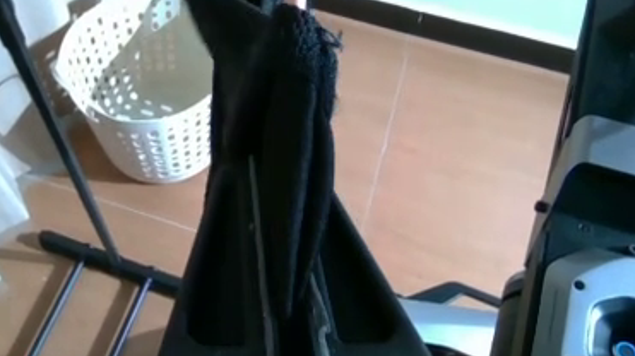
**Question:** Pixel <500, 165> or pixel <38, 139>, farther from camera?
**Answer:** pixel <500, 165>

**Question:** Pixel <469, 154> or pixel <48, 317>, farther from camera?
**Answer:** pixel <469, 154>

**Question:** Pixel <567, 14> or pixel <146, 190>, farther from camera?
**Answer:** pixel <567, 14>

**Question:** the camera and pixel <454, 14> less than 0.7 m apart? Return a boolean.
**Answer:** false

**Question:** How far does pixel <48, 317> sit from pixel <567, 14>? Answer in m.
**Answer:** 1.53

